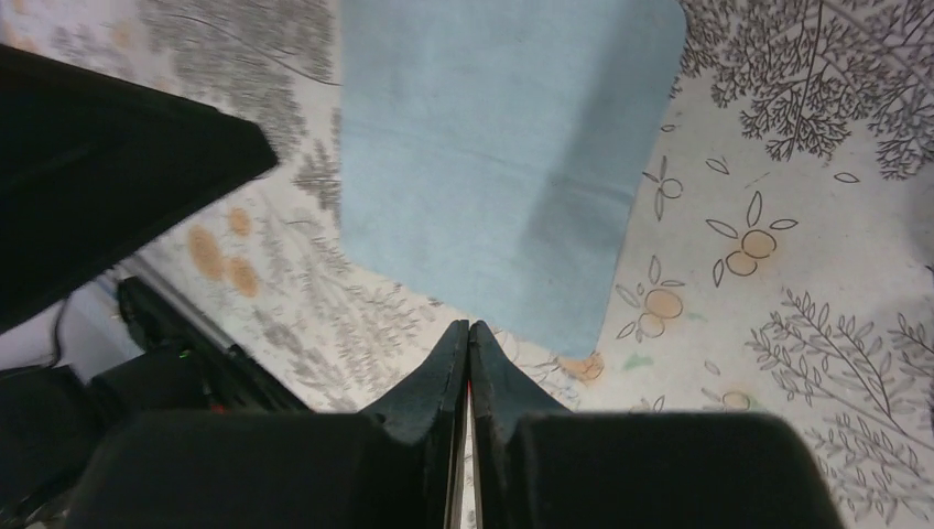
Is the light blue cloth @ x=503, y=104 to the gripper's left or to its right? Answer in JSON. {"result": "right"}
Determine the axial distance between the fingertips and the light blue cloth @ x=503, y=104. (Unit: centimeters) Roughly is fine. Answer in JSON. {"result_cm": 8}
